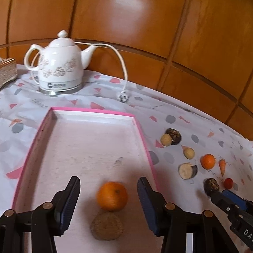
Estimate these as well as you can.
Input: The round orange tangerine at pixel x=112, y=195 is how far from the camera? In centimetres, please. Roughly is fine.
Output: Roughly 14 centimetres.
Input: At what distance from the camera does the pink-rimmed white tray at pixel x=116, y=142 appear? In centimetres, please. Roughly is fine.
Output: 26 centimetres, roughly.
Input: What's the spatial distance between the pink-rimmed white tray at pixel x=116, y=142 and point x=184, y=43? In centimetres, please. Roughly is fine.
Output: approx 42 centimetres
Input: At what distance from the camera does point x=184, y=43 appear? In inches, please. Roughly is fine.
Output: 15 inches from the camera.
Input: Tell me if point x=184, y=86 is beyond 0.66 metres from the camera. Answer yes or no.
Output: No.
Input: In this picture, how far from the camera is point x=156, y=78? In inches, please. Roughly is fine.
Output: That's 19 inches.
